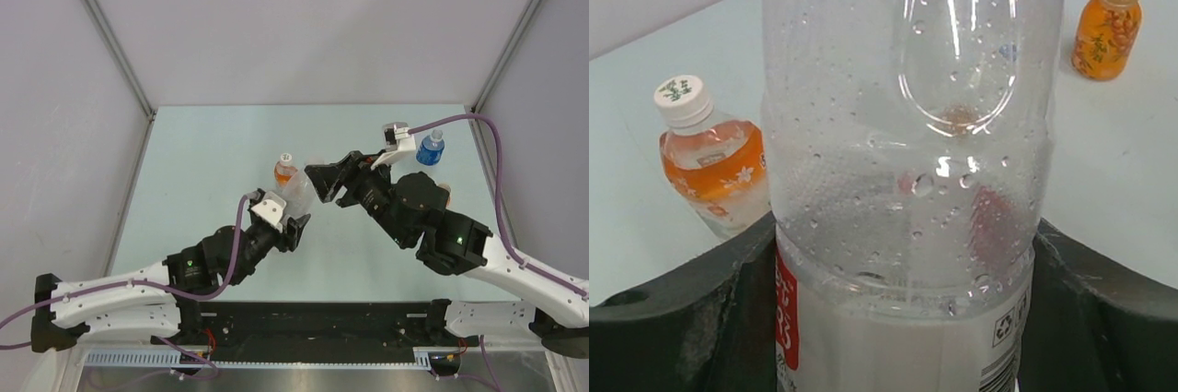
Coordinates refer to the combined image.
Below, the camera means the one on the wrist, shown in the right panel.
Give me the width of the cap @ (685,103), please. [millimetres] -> ~28 millimetres
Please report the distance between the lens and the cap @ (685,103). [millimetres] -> ~282 millimetres
